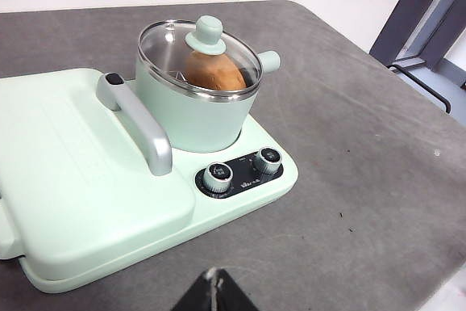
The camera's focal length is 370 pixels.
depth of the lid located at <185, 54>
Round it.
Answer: Approx. 18 inches
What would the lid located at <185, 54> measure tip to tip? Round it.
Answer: Approx. 6 inches
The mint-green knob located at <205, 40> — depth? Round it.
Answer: Approx. 17 inches
